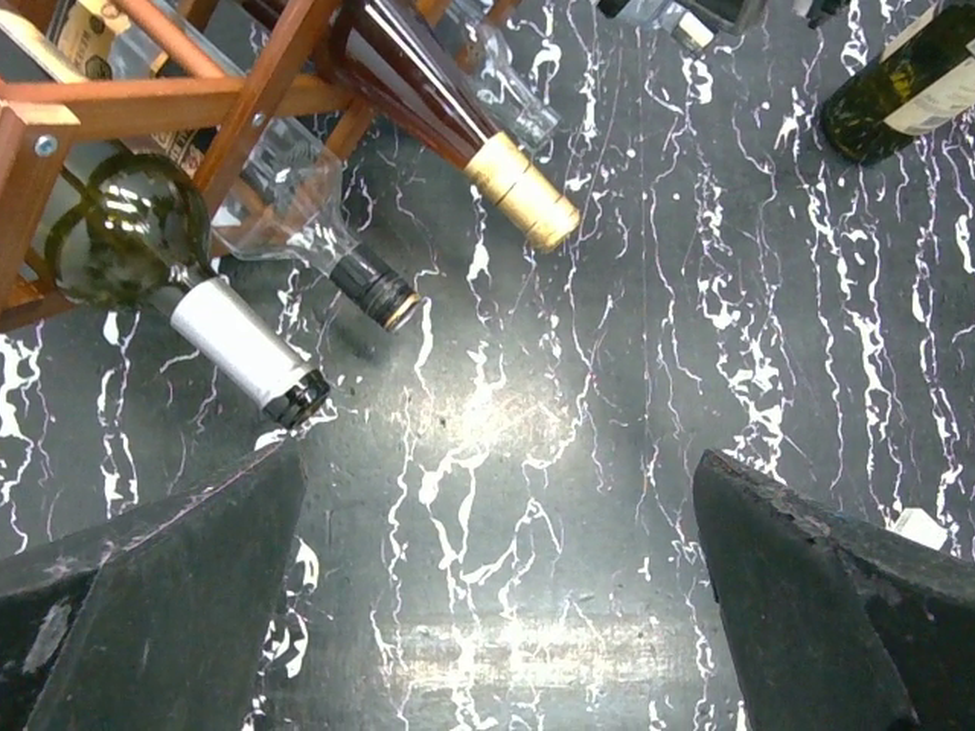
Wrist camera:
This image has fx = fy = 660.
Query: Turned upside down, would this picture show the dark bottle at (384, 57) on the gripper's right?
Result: yes
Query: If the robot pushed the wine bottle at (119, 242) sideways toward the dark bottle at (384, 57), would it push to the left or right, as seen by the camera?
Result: right
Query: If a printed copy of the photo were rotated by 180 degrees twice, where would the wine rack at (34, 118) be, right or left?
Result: left
